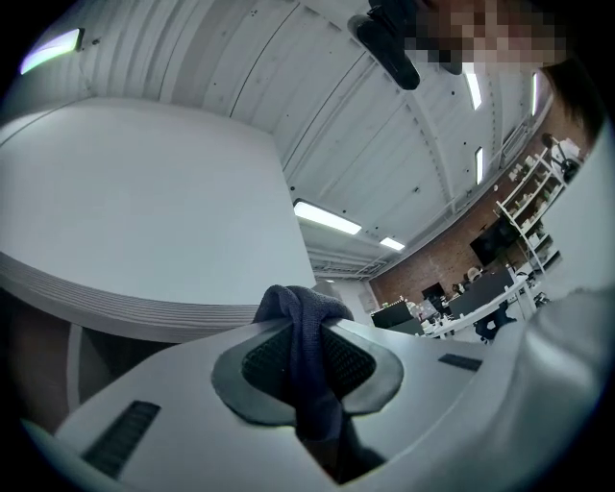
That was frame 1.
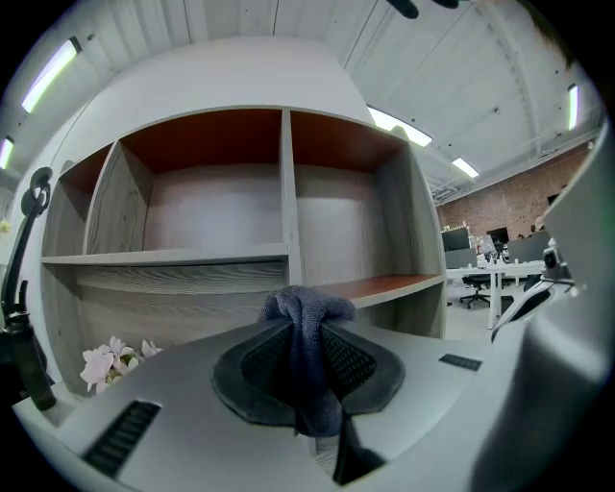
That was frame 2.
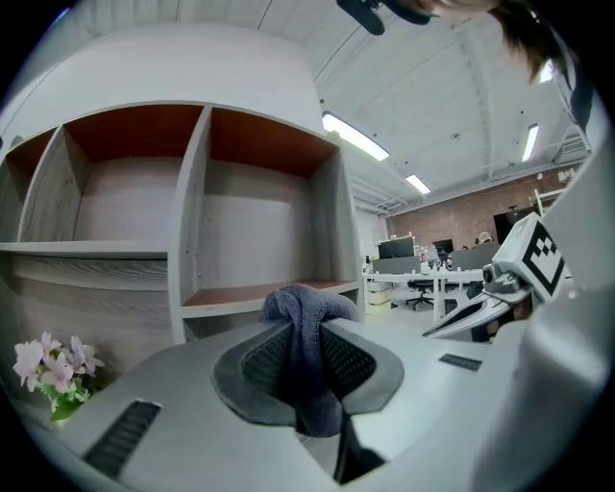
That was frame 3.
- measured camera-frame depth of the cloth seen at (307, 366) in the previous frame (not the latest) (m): 0.1
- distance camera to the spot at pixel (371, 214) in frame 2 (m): 0.3
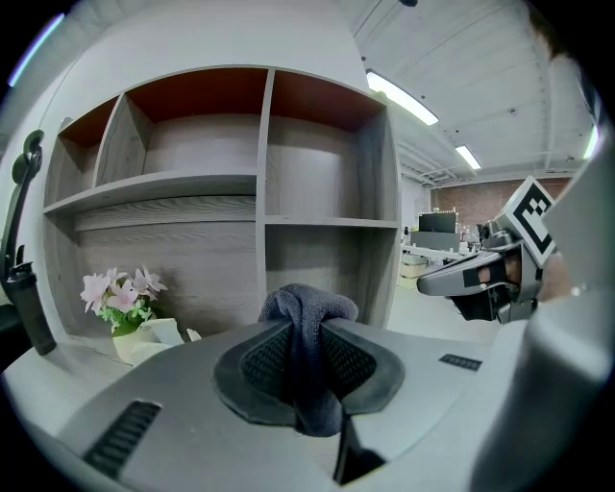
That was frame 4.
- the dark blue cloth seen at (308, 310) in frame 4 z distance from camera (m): 0.1
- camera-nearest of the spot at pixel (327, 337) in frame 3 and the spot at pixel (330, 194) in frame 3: spot at pixel (327, 337) in frame 3
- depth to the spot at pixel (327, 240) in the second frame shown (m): 0.3
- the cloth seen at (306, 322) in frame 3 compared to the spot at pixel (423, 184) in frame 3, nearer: cloth seen at (306, 322) in frame 3
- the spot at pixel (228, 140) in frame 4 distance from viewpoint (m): 0.3
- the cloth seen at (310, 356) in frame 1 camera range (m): 0.1
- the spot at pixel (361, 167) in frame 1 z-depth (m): 1.7
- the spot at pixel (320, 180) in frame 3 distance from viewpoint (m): 0.3
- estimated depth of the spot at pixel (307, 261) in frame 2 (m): 0.3
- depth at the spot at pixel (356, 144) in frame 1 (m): 1.4
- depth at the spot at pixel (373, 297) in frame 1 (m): 4.5
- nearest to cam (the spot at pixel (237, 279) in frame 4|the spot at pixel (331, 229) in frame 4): spot at pixel (237, 279) in frame 4
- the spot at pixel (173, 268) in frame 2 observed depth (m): 0.2
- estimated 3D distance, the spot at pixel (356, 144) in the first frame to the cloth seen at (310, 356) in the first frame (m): 2.0
